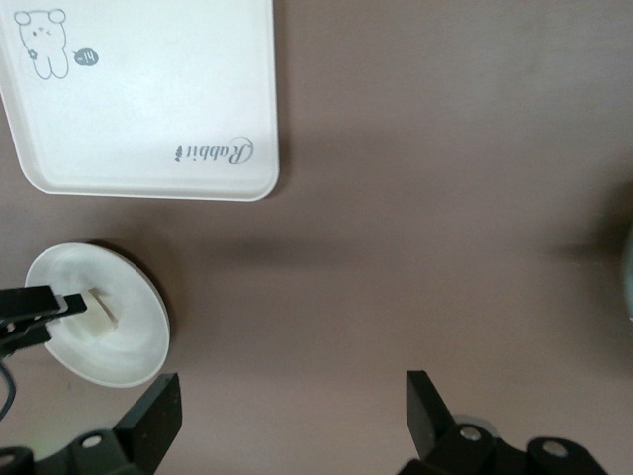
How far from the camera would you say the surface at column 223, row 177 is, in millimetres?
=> Approximately 393 millimetres
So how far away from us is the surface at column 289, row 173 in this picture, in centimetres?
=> Approximately 38 centimetres
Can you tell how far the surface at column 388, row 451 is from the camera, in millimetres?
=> Approximately 469 millimetres
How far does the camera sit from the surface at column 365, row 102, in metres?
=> Approximately 0.35 metres
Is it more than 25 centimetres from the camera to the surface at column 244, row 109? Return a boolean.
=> True
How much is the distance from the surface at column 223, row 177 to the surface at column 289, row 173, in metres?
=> Approximately 0.07 metres
